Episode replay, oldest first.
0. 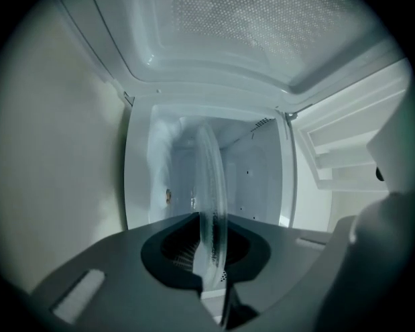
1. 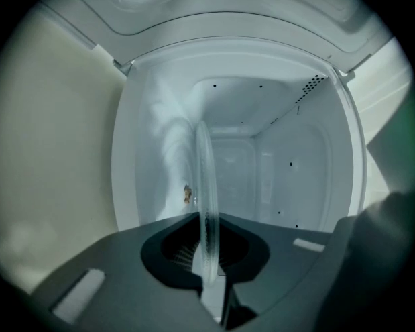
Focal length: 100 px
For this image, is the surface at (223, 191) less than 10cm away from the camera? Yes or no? No
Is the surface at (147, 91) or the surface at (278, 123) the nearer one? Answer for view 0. surface at (147, 91)
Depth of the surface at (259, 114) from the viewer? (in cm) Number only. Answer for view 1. 17.8
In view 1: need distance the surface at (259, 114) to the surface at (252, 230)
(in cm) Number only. 20.2
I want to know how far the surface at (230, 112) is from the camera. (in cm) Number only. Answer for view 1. 18.8
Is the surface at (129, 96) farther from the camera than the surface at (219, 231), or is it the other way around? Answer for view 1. surface at (219, 231)
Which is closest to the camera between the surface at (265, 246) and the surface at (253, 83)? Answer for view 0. surface at (265, 246)
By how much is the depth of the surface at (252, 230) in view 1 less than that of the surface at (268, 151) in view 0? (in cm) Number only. 9.0
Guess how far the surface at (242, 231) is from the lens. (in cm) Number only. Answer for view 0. 6.5
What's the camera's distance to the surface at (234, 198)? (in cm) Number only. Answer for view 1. 30.9
